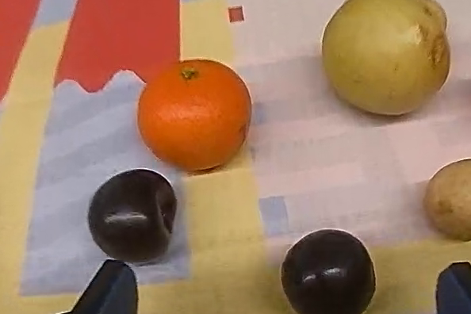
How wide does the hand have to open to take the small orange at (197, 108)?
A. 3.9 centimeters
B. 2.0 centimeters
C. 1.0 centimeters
A.
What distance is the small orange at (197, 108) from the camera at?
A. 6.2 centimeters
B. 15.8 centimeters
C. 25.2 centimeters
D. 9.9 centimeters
B.
